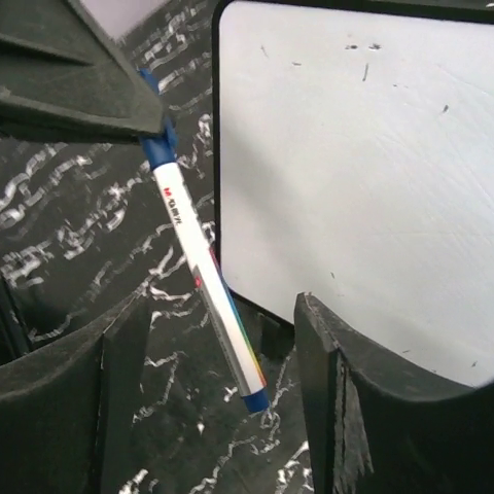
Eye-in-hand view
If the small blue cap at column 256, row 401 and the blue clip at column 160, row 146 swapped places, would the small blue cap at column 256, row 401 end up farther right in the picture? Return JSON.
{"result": "no"}
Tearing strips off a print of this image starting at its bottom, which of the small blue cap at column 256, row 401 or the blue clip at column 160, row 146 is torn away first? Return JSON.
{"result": "the small blue cap"}
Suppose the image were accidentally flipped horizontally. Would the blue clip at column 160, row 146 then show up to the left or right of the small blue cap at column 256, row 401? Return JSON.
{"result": "right"}
